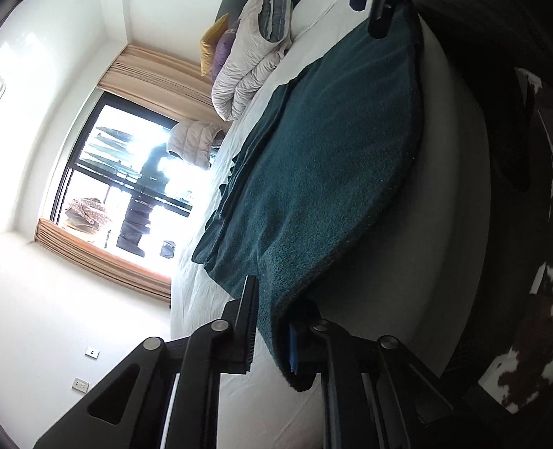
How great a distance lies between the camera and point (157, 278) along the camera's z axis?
234.3 centimetres

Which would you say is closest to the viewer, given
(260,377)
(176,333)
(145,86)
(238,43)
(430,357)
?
(430,357)

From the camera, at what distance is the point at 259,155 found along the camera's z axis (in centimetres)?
43.3

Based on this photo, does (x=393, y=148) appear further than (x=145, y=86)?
No

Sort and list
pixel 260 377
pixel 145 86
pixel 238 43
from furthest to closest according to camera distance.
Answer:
pixel 145 86 > pixel 238 43 > pixel 260 377

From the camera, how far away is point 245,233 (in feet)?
1.051

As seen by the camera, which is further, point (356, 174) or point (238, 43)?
point (238, 43)

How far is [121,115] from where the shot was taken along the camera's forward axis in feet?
7.656

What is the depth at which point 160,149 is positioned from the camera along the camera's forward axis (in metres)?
2.840

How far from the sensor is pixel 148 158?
2.784 metres

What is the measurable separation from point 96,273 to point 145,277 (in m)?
0.635

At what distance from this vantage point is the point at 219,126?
238.1 centimetres

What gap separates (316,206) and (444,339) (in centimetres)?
13.7

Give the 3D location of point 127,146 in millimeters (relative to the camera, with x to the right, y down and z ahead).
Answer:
(-2146, -1143, 2594)

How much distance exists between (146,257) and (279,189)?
3.942 m

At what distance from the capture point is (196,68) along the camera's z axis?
2.362 metres

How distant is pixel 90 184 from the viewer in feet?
7.984

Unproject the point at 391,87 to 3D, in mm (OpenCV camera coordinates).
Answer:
(103, -123, 154)

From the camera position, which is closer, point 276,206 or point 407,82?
point 407,82

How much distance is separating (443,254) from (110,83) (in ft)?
11.146

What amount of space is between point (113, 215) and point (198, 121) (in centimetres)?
197.4

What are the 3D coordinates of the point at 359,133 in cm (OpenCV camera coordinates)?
(7.1, -7.8, 17.3)

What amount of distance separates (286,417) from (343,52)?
466 millimetres
